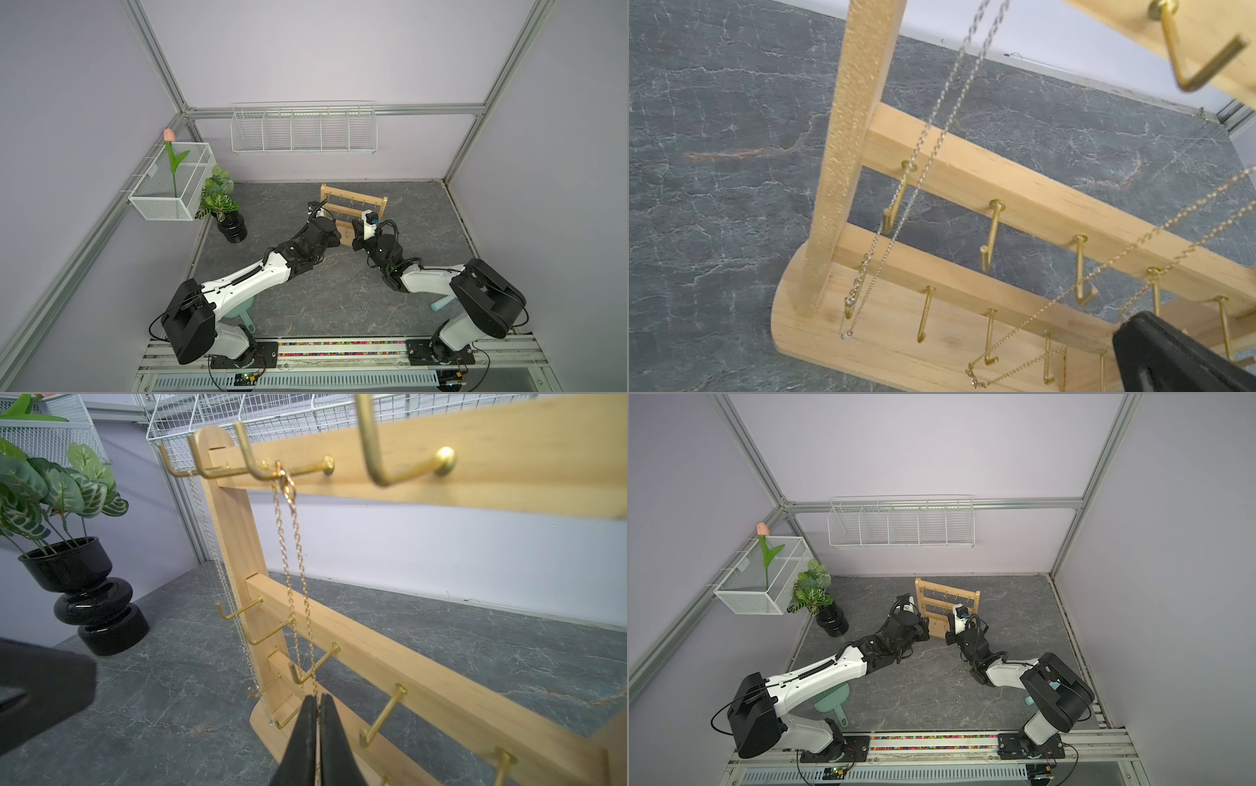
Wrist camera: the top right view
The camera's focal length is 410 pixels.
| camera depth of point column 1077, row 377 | 12.0 inches |
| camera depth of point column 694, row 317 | 10.7 inches |
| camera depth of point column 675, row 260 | 11.3 inches |
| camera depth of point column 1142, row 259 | 7.2 inches |
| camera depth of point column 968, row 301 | 9.7 inches |
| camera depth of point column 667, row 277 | 11.0 inches |
